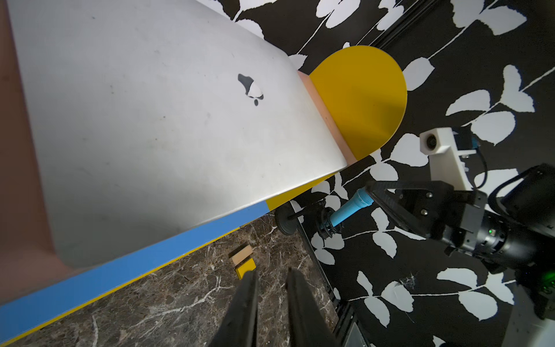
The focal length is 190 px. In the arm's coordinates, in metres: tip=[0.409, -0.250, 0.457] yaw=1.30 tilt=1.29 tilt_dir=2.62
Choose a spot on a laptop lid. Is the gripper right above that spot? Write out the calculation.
Laptop lid: at (150, 120)
Going straight down, the gripper lands at: (115, 333)
Gap right in the picture: about -0.079 m, ignoring height (the point only appears right of the landing spot because of the viewpoint)
Gap up in the picture: about 0.068 m
Picture right, in the arm's axes = (cos(yaw), sin(yaw)) = (cos(1.30), sin(1.30)) = (0.267, 0.964)
Picture up, in the arm's axes = (-sin(yaw), cos(yaw)) = (-0.964, 0.267)
Move = gap right * picture right + gap up * picture up = -0.079 * (0.267, 0.964) + 0.068 * (-0.964, 0.267) = (-0.087, -0.058) m
New position = tip + move = (0.409, -0.250) + (-0.087, -0.058) = (0.322, -0.308) m
Distance to move = sqrt((-0.087)^2 + (-0.058)^2) = 0.105 m
Lined up (within 0.02 m)? 0.105 >= 0.02, so no
